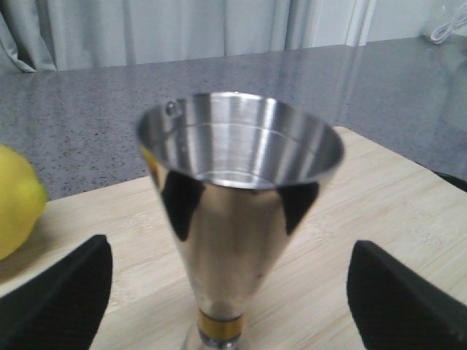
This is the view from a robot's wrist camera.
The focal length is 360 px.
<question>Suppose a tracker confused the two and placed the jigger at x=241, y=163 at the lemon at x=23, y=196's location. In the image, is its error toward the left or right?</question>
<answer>Left.</answer>
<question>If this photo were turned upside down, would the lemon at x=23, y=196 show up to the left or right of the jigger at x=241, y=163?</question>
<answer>Right.</answer>
